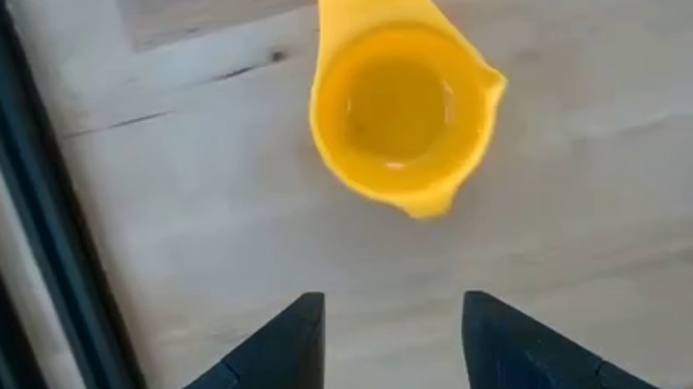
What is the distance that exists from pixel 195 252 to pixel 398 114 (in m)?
0.121

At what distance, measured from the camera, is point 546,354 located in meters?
0.076

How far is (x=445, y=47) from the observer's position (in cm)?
21.9

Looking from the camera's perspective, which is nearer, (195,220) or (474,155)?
(474,155)

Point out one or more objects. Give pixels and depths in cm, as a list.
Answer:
- yellow cup (401,111): 25.2 cm
- black frame rails (31,180): 25.0 cm

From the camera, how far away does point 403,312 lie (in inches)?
10.64

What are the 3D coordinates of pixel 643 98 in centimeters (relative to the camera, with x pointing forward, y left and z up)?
(24.7, -13.5, 4.4)

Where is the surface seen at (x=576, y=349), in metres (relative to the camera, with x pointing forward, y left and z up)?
(0.078, -0.034, -0.023)

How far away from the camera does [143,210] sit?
27.0cm

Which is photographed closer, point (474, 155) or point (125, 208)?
point (474, 155)

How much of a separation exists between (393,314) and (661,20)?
18.1 cm

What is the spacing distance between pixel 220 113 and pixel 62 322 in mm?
128

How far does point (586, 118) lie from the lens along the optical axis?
0.250m

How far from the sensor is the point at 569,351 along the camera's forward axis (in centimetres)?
7.7

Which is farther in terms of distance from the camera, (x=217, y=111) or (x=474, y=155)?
(x=217, y=111)

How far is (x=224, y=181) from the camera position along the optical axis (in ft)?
0.868

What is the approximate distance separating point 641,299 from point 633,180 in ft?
0.196

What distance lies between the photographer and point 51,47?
259mm
